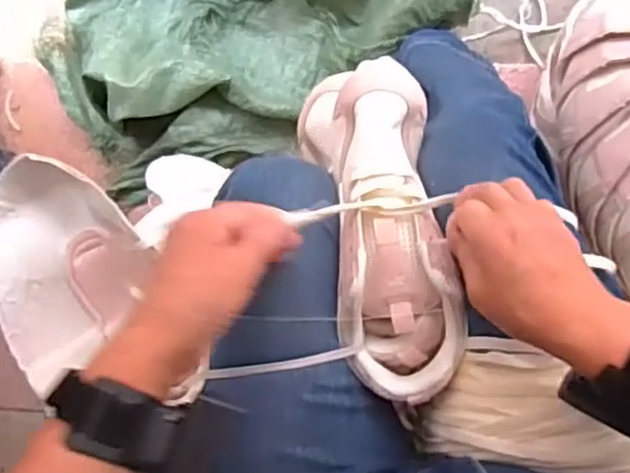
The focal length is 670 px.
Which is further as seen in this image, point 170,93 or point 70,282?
point 170,93

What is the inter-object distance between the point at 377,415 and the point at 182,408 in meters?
0.174

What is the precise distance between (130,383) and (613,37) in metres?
0.549

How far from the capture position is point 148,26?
92.2 cm

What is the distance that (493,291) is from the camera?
0.391 metres

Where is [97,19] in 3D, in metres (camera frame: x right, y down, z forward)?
(-0.291, -0.292, 0.941)

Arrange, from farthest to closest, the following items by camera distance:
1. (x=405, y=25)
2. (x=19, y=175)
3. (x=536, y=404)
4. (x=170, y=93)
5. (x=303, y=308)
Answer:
(x=170, y=93) > (x=405, y=25) > (x=19, y=175) > (x=303, y=308) > (x=536, y=404)

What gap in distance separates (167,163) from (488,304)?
1.814 ft

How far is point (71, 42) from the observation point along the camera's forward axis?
0.949 metres

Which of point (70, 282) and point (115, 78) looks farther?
point (115, 78)

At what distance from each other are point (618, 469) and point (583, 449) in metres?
0.025

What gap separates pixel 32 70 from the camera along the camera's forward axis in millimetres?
1030

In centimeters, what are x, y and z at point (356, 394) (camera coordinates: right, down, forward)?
(3.0, 11.4, 48.8)

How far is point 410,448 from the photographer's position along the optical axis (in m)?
0.539

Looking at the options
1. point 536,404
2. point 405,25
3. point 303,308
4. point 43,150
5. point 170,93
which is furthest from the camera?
point 43,150

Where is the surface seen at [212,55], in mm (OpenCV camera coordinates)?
(-137, -245, 927)

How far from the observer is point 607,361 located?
13.55 inches

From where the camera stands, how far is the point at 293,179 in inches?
19.54

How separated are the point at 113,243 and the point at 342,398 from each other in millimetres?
221

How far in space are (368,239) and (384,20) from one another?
1.319ft

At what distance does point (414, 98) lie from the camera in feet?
1.667

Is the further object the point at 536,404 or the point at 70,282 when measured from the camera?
the point at 70,282

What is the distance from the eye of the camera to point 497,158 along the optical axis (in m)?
0.478
